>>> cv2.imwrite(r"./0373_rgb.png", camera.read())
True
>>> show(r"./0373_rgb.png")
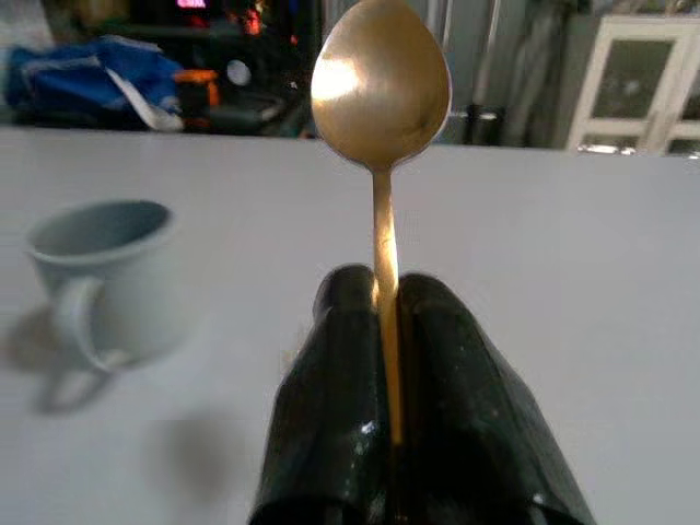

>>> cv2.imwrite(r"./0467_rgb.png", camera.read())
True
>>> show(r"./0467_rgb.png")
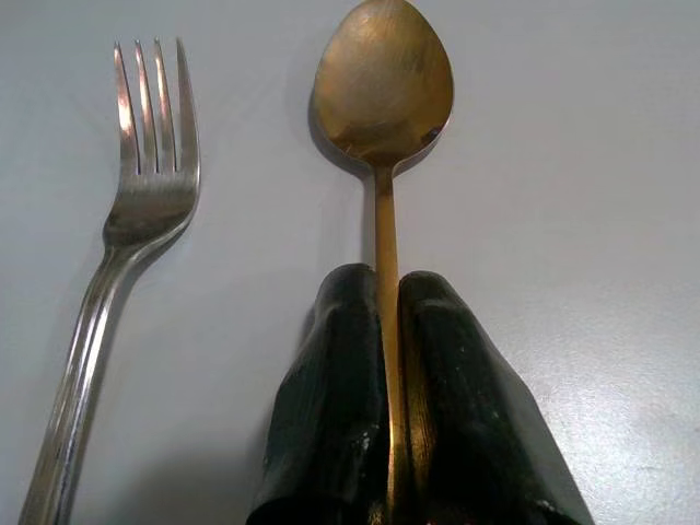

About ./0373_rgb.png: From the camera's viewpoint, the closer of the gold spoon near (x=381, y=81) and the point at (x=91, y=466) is the gold spoon near (x=381, y=81).
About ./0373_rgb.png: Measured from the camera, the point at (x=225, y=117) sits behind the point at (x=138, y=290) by 51.2 cm.
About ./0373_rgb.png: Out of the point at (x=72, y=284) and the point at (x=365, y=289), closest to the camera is the point at (x=365, y=289).
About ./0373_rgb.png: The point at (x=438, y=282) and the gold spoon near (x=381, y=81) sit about 6.9 cm from each other.
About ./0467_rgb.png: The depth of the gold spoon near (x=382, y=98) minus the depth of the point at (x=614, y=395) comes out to 3.0 cm.
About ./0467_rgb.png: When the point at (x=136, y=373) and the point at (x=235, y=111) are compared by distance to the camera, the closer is the point at (x=136, y=373).
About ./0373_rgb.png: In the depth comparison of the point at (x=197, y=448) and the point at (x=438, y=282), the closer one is the point at (x=438, y=282).
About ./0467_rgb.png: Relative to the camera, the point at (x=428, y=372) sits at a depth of 6.8 cm.
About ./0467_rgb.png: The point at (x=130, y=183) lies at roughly 12.6 cm from the camera.
